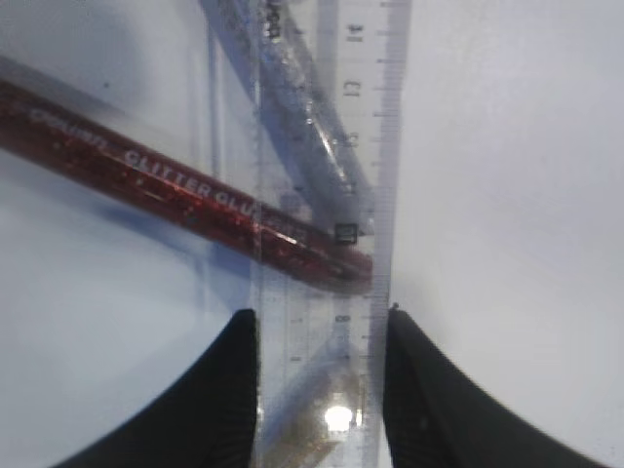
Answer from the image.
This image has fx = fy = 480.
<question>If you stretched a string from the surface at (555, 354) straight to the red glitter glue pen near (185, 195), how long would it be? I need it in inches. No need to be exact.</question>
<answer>approximately 5 in</answer>
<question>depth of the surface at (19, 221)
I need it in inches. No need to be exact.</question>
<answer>approximately 5 in</answer>
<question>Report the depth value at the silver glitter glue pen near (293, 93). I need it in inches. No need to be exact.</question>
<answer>approximately 4 in</answer>
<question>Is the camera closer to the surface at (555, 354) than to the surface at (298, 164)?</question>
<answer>no</answer>
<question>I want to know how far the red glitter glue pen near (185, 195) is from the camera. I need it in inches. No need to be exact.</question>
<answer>approximately 4 in</answer>
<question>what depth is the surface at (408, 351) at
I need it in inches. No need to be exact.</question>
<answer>approximately 4 in</answer>
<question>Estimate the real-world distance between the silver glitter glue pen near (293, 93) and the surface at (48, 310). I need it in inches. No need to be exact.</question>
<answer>approximately 3 in</answer>
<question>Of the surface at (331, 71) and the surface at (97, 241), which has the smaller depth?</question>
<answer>the surface at (331, 71)</answer>
